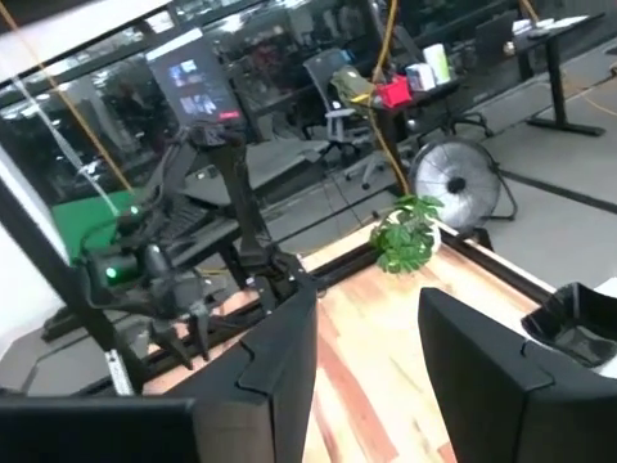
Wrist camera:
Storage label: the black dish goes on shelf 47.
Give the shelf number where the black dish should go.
The black dish should go on shelf 47.
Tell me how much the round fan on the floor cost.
I can't tell the fan's price from the photo.
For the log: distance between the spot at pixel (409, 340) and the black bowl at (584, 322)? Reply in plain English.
Looks like 33 cm.
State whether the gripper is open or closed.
It is open.
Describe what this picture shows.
A tilted view over a light wooden tabletop shows a leafy green plant, a black dish and a dark robot arm, with a round fan, desks and an office chair in the background.
